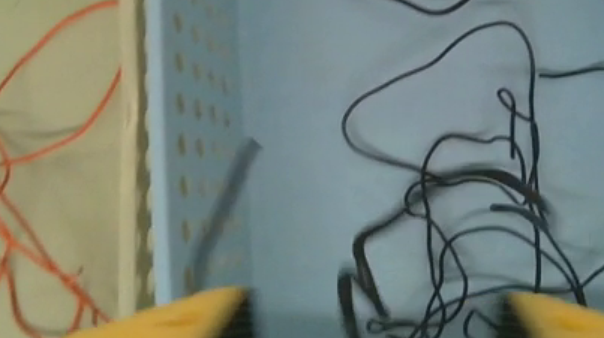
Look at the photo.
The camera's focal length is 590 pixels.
Does the light blue perforated basket at pixel column 179, row 102 sit on the left-hand side of the gripper in this picture? (Y/N)

Y

how far till the fingertips are even with the light blue perforated basket at pixel column 179, row 102

0.117 metres

